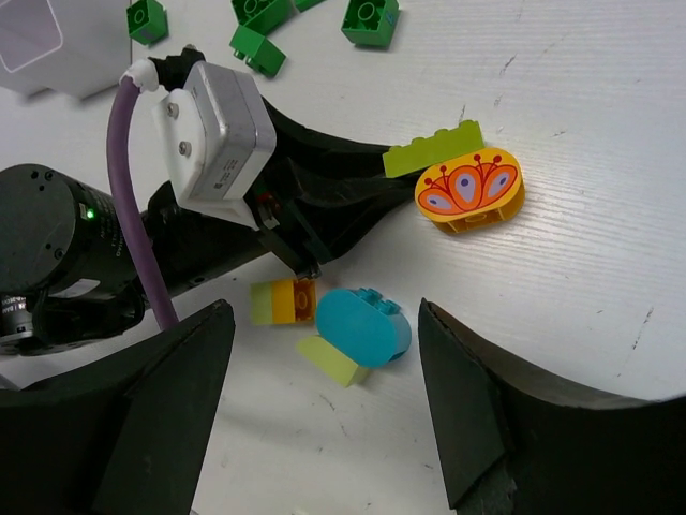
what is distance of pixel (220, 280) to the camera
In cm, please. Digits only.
37.3
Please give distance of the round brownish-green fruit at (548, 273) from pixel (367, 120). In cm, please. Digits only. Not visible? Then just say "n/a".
n/a
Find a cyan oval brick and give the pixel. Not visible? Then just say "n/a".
(364, 325)
